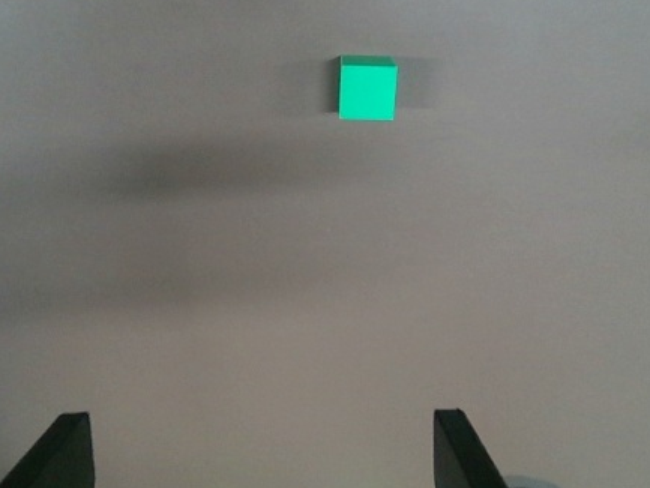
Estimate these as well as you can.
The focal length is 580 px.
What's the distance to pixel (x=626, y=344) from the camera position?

503 mm

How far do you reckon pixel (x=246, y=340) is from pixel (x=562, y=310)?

265 mm

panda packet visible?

no

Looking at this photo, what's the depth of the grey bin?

no grey bin in this image

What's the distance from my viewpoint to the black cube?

not visible

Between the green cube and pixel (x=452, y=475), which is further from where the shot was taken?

the green cube

